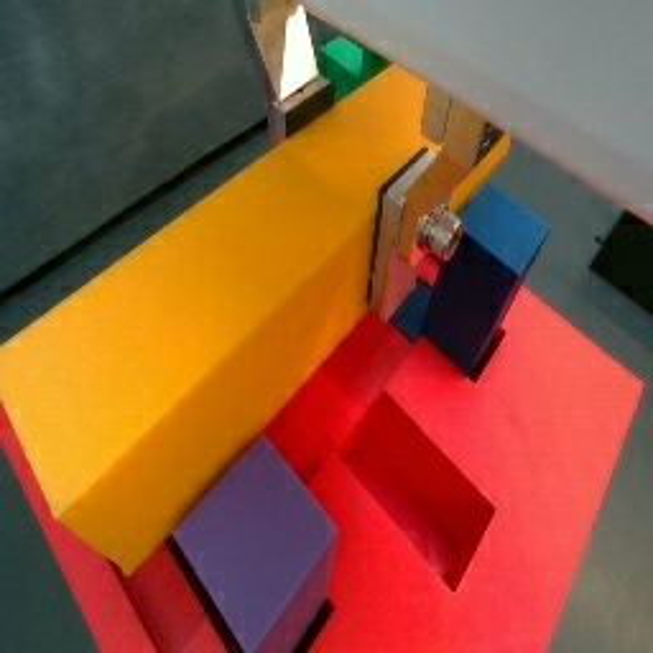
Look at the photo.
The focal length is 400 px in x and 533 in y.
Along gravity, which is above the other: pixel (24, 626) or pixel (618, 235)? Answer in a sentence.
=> Pixel (618, 235) is higher.
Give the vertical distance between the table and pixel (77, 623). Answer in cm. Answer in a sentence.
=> It's 0.0 cm up.
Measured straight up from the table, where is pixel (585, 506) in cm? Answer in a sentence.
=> It's 5.3 cm up.
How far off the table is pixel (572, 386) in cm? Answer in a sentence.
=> Its height is 5.3 cm.
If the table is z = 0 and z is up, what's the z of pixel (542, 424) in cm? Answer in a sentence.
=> Its height is 5.3 cm.
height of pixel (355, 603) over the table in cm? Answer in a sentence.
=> It's 5.2 cm up.
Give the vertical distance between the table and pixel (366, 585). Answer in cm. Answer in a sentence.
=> It's 5.2 cm up.
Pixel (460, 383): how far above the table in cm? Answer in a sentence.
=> Its height is 5.3 cm.
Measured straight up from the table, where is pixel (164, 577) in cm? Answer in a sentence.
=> It's 4.3 cm up.
